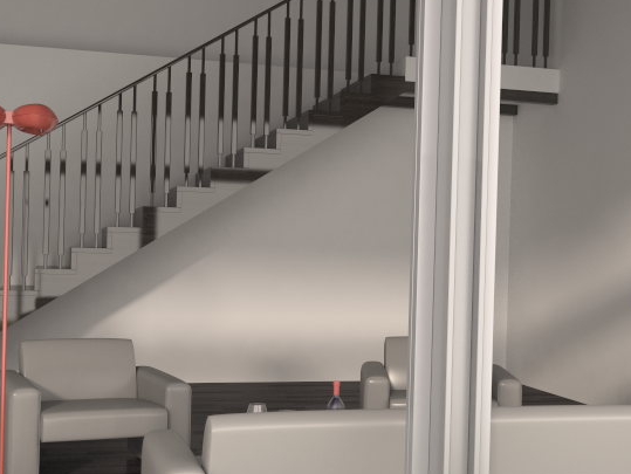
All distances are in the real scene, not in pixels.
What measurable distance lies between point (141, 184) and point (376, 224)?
2278 millimetres

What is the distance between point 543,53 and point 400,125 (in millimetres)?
1565

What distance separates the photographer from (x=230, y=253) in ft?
32.2

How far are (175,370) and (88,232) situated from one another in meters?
1.49

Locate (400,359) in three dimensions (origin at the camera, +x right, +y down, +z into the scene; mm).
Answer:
(559, 804, 6741)

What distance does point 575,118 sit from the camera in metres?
9.19

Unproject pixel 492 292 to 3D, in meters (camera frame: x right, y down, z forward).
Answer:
(0.55, 0.17, 3.19)

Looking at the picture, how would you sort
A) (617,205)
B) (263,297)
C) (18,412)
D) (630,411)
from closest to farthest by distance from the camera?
(630,411), (18,412), (617,205), (263,297)

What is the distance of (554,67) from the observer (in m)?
9.63

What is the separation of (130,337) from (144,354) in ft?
0.65

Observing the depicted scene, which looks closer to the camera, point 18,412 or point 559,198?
point 18,412

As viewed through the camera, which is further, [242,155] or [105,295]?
[105,295]

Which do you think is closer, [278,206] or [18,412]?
[18,412]

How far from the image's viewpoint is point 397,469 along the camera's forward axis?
12.0 feet

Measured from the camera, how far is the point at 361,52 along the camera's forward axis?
29.8 ft

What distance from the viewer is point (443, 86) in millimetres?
3204

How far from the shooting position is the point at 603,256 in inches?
339

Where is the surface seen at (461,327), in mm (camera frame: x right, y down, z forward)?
(450, 277, 3165)

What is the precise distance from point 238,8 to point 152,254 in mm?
2879

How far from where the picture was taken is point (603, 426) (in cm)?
382

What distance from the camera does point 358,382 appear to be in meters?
10.0

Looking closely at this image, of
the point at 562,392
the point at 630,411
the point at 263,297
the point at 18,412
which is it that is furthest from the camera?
the point at 263,297

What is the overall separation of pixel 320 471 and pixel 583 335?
19.0 feet
